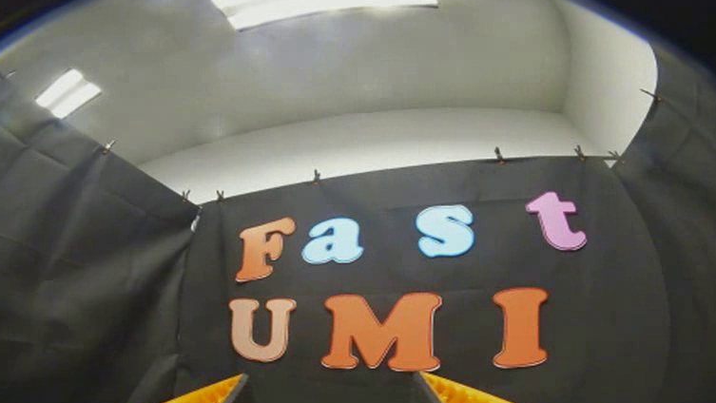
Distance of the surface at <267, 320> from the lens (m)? 0.94 meters
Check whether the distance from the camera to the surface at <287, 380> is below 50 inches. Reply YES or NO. YES
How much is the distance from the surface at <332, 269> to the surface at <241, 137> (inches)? 83 inches
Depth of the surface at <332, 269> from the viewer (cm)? 98 centimeters
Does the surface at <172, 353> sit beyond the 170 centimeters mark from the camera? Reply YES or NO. NO
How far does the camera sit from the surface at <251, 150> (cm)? 245 centimeters
